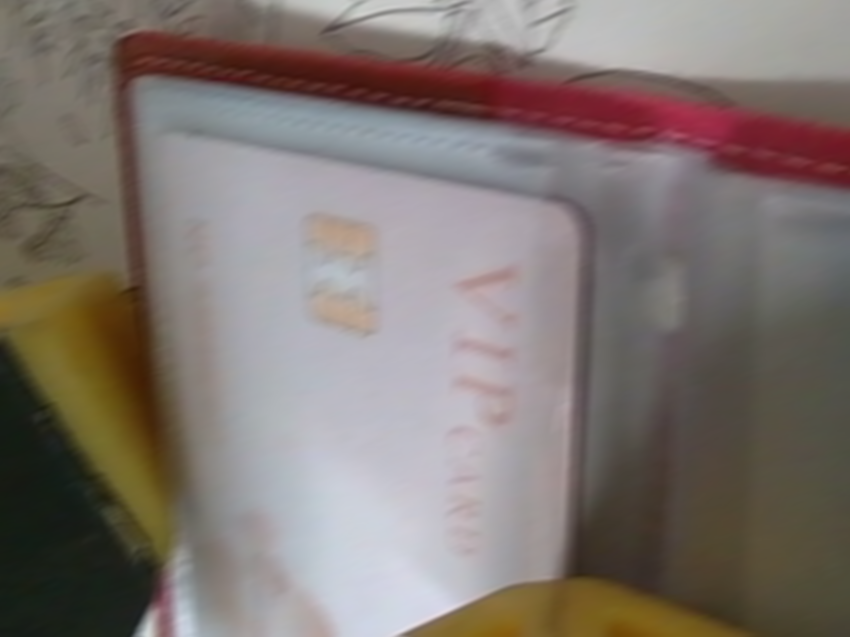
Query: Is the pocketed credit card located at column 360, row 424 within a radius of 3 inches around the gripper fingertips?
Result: Yes
